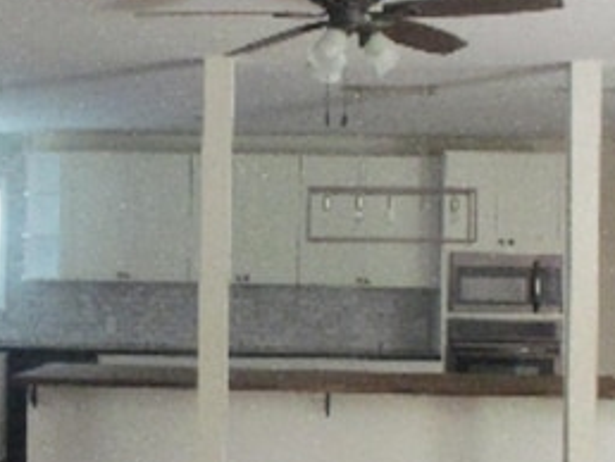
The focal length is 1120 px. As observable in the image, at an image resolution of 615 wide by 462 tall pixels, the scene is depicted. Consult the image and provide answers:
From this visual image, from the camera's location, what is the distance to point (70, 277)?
7.62 metres

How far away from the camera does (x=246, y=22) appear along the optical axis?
14.2 ft

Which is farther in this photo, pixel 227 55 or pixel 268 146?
pixel 268 146

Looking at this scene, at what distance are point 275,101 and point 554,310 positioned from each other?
2.39 m

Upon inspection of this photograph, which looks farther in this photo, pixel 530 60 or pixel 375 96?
pixel 375 96

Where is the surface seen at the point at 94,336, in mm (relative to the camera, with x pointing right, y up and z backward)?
(-1540, -766, -7996)

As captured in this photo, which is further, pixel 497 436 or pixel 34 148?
pixel 34 148

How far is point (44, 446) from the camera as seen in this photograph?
5.53 metres

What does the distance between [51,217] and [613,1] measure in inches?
184

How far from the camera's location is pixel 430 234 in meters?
7.56

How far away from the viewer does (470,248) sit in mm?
7448

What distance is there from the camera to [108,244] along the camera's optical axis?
7.61m

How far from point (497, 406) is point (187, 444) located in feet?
5.08

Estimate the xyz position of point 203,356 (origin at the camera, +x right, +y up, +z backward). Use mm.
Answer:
(-474, -572, -5079)

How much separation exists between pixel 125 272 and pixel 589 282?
11.7 feet

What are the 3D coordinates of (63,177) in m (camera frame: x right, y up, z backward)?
(-1.68, 0.37, -7.62)

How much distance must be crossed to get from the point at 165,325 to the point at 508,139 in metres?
2.77

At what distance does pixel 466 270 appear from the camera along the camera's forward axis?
7.48m

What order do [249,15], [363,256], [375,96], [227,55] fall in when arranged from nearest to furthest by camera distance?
[249,15] < [227,55] < [375,96] < [363,256]

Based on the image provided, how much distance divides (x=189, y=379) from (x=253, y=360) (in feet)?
6.59

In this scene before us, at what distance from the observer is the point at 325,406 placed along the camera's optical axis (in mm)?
5517

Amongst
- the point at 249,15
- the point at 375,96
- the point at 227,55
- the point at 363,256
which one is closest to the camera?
the point at 249,15

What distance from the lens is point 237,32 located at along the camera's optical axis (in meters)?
4.52
